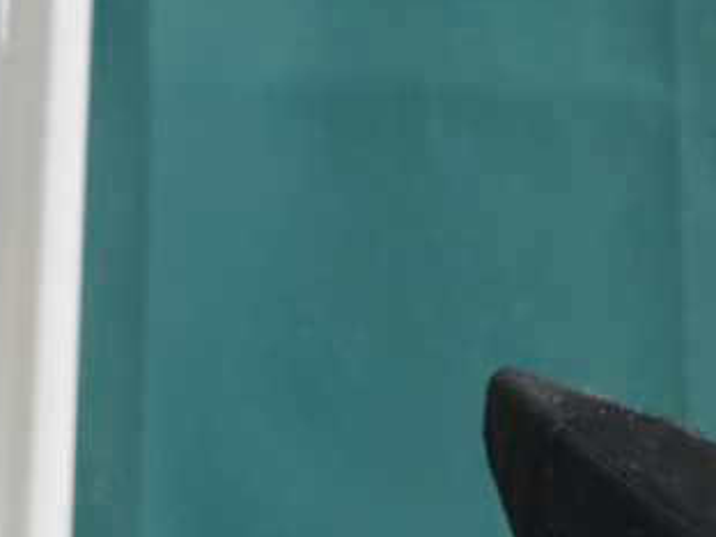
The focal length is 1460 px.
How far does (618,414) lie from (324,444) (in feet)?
0.746

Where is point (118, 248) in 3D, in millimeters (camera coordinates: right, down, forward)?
(-63, -5, 381)

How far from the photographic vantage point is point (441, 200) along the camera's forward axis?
392 mm

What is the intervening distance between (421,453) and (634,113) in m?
0.111

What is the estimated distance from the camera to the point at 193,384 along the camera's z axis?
1.215 ft

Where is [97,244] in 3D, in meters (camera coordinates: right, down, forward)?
(-0.068, -0.007, 0.381)

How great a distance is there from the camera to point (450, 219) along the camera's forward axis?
391 millimetres

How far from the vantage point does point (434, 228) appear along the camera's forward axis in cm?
38.9

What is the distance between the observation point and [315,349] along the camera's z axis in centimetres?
37.6

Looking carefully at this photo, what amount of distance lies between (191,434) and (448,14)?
0.449ft

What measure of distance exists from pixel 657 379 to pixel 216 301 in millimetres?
114

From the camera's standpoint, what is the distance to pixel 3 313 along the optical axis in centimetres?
36.2

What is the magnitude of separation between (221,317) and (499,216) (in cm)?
7.8

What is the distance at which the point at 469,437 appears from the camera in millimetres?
372

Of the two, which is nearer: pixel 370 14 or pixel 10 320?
pixel 10 320

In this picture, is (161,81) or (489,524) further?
(161,81)

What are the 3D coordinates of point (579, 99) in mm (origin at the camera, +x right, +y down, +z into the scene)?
(59, -45, 404)

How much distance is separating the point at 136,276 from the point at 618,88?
14.0 cm

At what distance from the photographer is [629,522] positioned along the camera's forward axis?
4.89 inches

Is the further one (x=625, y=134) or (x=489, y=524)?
(x=625, y=134)

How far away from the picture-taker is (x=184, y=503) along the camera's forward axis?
0.360 meters
